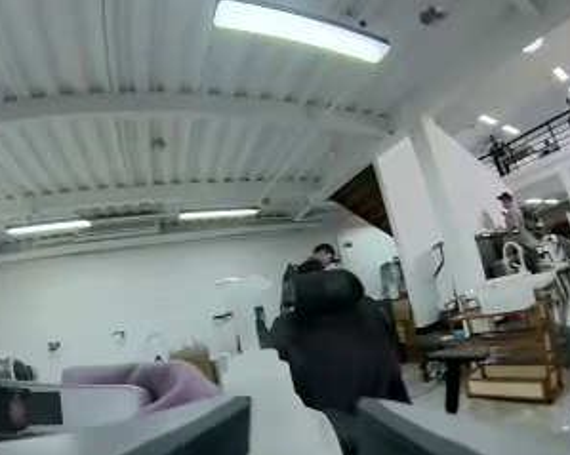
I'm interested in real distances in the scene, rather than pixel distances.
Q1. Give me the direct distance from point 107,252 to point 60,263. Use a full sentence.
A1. Measured point to point, point 107,252 and point 60,263 are 0.85 m apart.

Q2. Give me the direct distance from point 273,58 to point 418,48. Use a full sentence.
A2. Measured point to point, point 273,58 and point 418,48 are 1.31 m apart.

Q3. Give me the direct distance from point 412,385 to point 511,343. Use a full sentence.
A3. Measured point to point, point 412,385 and point 511,343 are 1.14 m apart.

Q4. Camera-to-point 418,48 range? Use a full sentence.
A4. From the viewpoint of this photo, point 418,48 is 2.28 m away.

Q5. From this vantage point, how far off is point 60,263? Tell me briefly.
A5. The depth at point 60,263 is 4.10 m.

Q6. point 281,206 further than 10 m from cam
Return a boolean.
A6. false

